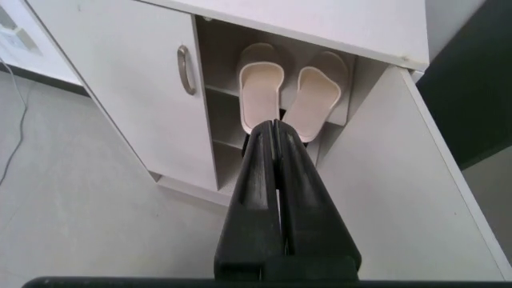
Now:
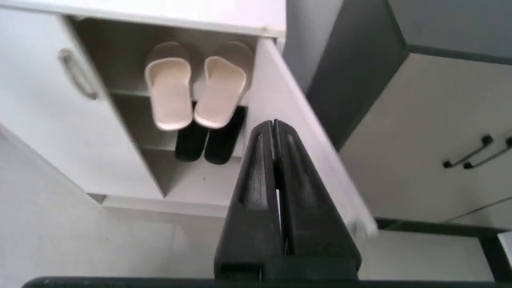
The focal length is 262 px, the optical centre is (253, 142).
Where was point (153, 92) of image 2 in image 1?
[242, 93]
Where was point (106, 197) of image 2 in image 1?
[161, 176]
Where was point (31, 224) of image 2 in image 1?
[96, 186]
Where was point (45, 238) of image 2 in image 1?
[105, 202]
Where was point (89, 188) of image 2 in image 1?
[151, 167]
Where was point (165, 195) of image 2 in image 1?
[219, 188]
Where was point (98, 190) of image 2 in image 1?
[159, 170]
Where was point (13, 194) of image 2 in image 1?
[85, 154]
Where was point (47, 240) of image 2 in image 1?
[106, 204]
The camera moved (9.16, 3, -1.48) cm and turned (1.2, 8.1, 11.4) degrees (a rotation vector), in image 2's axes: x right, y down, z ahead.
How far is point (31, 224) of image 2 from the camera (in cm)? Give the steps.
Same point in image 1: (96, 186)
Lens distortion: small
With the camera's turn undone = (96, 186) rotated by (-1.2, -8.1, -11.4) degrees = (54, 234)
Disparity in x = 54 - 31 = 23 px
Pixels from centre = 54 - 253 = -199 px
Depth = (focal length * move right - pixels from centre * move ahead) / disparity = (262 * 9.16 - (-199) * (-1.48)) / 23 = (2399.92 - 294.52) / 23 = 2105.4 / 23 = 91.5 cm
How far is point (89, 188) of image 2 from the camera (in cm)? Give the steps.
Same point in image 1: (151, 167)
Lens distortion: small
With the camera's turn undone = (151, 167) rotated by (-1.2, -8.1, -11.4) degrees = (114, 199)
Disparity in x = 114 - 89 = 25 px
Pixels from centre = 114 - 253 = -139 px
Depth = (focal length * move right - pixels from centre * move ahead) / disparity = (262 * 9.16 - (-139) * (-1.48)) / 25 = (2399.92 - 205.72) / 25 = 2194.2 / 25 = 87.8 cm
